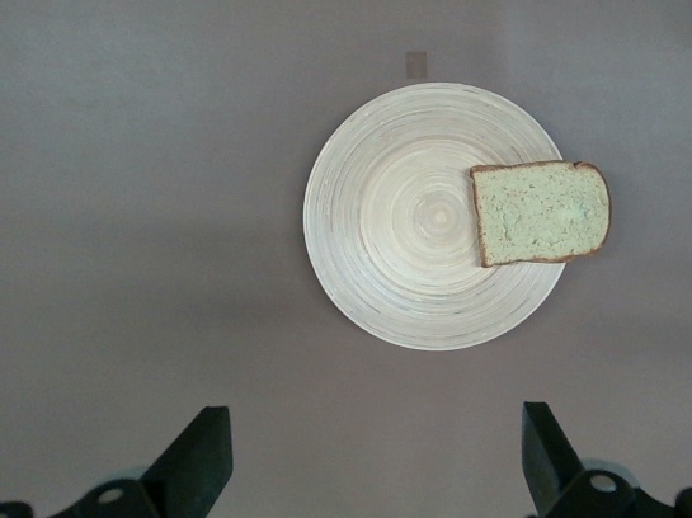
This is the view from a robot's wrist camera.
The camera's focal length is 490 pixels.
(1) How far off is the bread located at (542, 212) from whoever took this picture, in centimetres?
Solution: 53.2 centimetres
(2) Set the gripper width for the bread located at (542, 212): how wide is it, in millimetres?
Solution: 139 millimetres
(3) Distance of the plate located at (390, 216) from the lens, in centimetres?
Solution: 57.4 centimetres
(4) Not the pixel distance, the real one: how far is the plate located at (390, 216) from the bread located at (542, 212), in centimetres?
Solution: 17.2 centimetres
